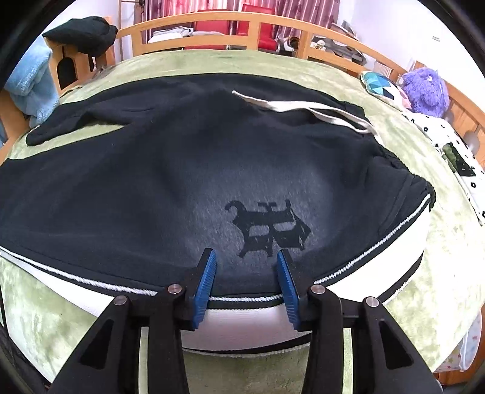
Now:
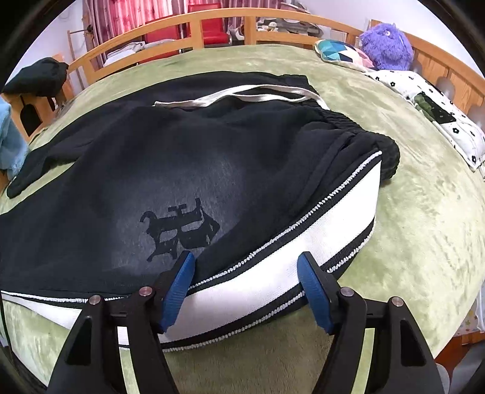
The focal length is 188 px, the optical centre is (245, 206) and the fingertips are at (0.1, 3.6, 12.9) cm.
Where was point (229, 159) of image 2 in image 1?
[314, 171]
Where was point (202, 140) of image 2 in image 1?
[284, 144]
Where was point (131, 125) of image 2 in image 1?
[207, 106]
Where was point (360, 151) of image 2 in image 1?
[421, 191]
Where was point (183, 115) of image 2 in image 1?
[259, 113]
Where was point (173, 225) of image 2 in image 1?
[264, 221]
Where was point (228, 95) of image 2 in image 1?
[304, 108]
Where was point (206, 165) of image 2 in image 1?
[292, 170]
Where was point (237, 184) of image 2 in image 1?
[324, 195]
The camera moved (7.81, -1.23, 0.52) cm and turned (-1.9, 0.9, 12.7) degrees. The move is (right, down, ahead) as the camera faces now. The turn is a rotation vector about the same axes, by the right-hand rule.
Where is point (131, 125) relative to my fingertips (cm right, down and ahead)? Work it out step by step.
Same point in image 1: (207, 106)
Lens distortion: too large to triangulate
Depth by eye ~ 19.8 cm
Right of the camera ~ -15.1 cm
Down from the camera ~ -10.8 cm
Offset = (right, down, depth) - fingertips = (-15.1, -10.8, 19.8) - (0.1, 3.6, 12.9) = (-15.2, -14.4, 6.9) cm
Is that point where the fingertips would close? no
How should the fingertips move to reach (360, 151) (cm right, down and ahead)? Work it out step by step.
Same point in image 1: (421, 191)
Lens distortion: too large to triangulate
Depth by eye ~ 13.5 cm
Right of the camera ~ 10.0 cm
Down from the camera ~ -4.8 cm
Offset = (right, down, depth) - fingertips = (10.0, -4.8, 13.5) - (0.1, 3.6, 12.9) = (9.9, -8.4, 0.6) cm
Is that point where the fingertips would close? no
